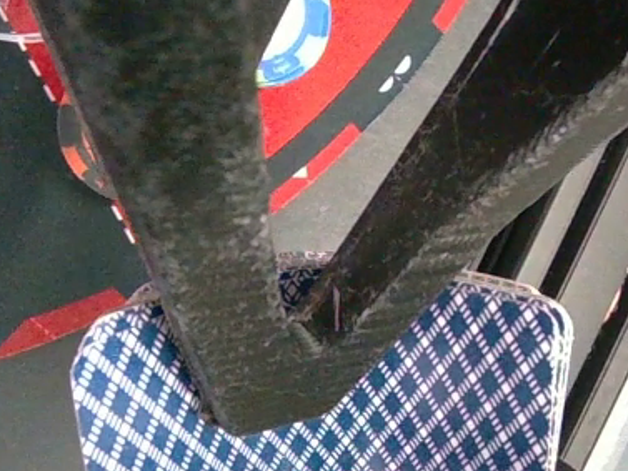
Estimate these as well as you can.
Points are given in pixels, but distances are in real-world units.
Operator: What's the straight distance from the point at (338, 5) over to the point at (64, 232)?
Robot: 10.5 cm.
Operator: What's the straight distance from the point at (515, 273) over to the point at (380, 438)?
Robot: 15.8 cm.
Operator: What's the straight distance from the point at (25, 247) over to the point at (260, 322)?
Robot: 14.8 cm.
